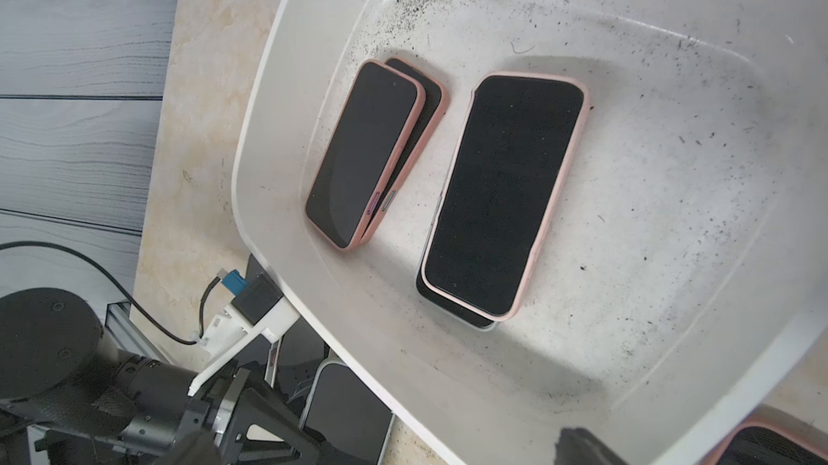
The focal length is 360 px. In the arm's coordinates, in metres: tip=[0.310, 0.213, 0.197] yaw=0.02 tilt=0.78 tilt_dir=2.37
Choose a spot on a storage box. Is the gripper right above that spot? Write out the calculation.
Storage box: at (714, 3)
Spot straight below the gripper: (544, 324)
Offset right in the picture ≈ 0.091 m
Offset up in the picture ≈ 0.173 m
Picture right, in the arm's axes = (cos(yaw), sin(yaw)) = (cos(0.02), sin(0.02)) = (1.000, 0.020)
Picture up, in the arm's axes = (-sin(yaw), cos(yaw)) = (-0.020, 1.000)
Move = offset right × picture right + offset up × picture up = 0.091 × (1.000, 0.020) + 0.173 × (-0.020, 1.000) = (0.088, 0.175) m
New position = tip + move = (0.310, 0.213) + (0.088, 0.175) = (0.398, 0.388) m
Length of the move = √(0.088² + 0.175²) = 0.196 m
Lined up (within 0.02 m)? 0.196 ≥ 0.02, so no
